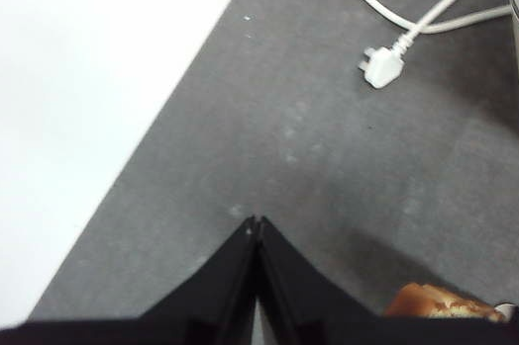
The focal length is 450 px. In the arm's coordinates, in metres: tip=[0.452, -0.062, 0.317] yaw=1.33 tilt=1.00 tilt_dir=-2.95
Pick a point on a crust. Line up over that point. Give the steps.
Crust: pixel (441, 302)
Where the gripper would land: (478, 338)
Offset right in the image ≈ 0.005 m, ignoring height (the point only appears left of the landing spot because of the viewpoint)
Offset up in the image ≈ 0.009 m
Image right, in the arm's axes = (cos(yaw), sin(yaw)) = (cos(1.33), sin(1.33)) = (0.238, 0.971)
Image up, in the arm's axes = (-sin(yaw), cos(yaw)) = (-0.971, 0.238)
Move = offset right * image right + offset up * image up = 0.005 * (0.238, 0.971) + 0.009 * (-0.971, 0.238) = (-0.008, 0.007) m
Target = tip + move = (0.452, -0.062) + (-0.008, 0.007) = (0.444, -0.055) m
Distance to move = sqrt((-0.008)^2 + 0.007^2) = 0.011 m
Lined up before the move (within 0.02 m)? 0.011 < 0.02, so yes
